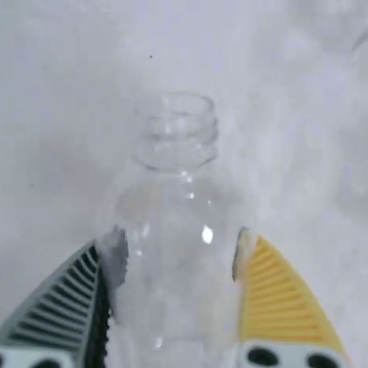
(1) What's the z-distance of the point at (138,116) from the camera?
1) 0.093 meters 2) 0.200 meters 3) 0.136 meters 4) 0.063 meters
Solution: 3
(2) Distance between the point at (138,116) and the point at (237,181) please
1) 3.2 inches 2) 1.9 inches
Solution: 2
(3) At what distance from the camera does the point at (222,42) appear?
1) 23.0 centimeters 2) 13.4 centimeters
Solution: 2
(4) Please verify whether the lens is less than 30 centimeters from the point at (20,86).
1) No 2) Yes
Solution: 2
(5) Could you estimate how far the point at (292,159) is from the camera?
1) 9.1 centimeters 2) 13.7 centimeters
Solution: 2
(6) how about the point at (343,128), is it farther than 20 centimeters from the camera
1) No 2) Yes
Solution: 1
